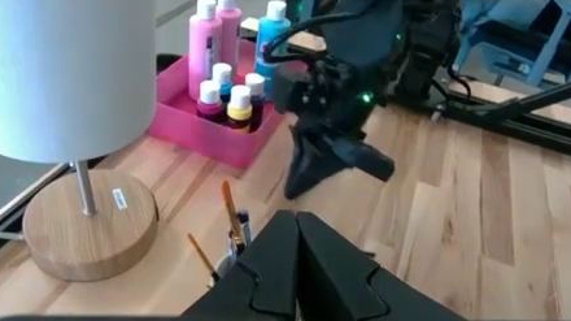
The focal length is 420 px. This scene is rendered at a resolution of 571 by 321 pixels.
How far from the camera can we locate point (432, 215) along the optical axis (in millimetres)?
581

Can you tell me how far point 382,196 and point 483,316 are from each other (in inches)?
7.50

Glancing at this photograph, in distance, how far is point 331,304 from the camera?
0.07 m

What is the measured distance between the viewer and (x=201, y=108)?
57.0 centimetres

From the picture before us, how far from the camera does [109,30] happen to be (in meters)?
0.28

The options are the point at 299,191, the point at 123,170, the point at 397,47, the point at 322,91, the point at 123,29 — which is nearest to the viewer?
the point at 123,29

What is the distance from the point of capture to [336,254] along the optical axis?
0.08m

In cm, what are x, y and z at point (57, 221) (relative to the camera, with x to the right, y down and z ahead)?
(-24.6, 6.6, 43.4)

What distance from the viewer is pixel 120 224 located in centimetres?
44.6

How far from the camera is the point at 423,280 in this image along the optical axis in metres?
0.50

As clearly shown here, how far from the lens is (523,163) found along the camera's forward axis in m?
0.71

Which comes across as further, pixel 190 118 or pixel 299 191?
pixel 190 118

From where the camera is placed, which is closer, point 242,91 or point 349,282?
point 349,282

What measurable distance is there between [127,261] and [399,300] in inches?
16.74

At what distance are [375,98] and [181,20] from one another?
9.218 ft

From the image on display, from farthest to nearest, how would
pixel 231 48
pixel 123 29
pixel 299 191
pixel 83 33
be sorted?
pixel 231 48, pixel 299 191, pixel 123 29, pixel 83 33

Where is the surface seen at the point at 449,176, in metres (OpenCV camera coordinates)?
(0.247, 0.024, 0.653)

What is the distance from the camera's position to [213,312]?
0.06m

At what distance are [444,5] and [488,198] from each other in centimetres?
33.0

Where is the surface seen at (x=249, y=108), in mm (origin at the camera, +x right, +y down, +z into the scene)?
(-50, -71, 575)

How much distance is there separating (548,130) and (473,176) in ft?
0.72

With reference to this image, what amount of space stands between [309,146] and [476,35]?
6.443 ft

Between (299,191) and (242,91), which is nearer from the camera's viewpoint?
(299,191)
